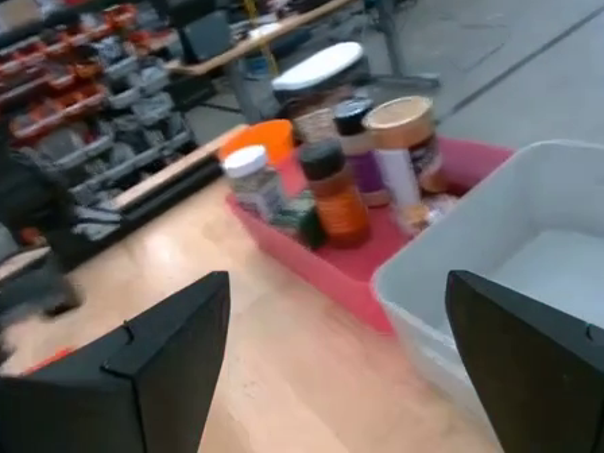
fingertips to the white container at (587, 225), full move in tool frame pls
You'd move 0.216m right, 0.071m down and 0.214m forward.
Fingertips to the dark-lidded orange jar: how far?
Something like 0.311m.
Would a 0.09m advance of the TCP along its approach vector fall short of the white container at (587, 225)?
Yep.
